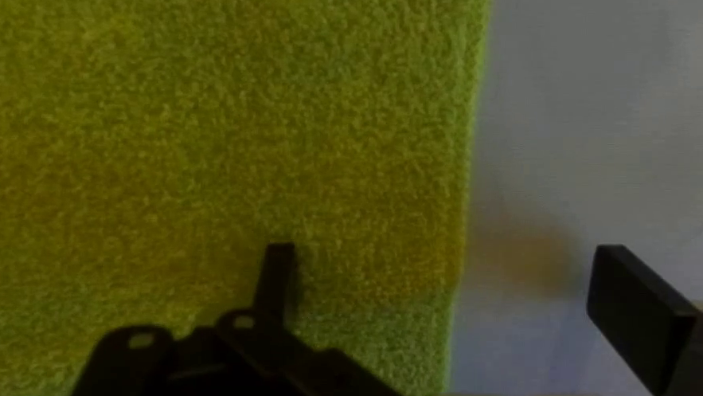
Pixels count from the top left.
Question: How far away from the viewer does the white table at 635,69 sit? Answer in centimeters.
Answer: roughly 15.2 centimeters

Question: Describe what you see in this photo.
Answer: A fuzzy yellow-green cloth covers the left and middle of the view, lying on a smooth, pale grey surface. Dark gripper parts reach in from the bottom and from the right edge.

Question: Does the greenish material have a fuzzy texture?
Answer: Yes, it looks fuzzy.

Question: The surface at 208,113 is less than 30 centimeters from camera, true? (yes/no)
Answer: yes

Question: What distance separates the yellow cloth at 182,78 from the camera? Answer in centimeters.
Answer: roughly 14.4 centimeters

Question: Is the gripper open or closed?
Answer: The gripper is open.

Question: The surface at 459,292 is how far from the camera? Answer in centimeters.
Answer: roughly 16.6 centimeters

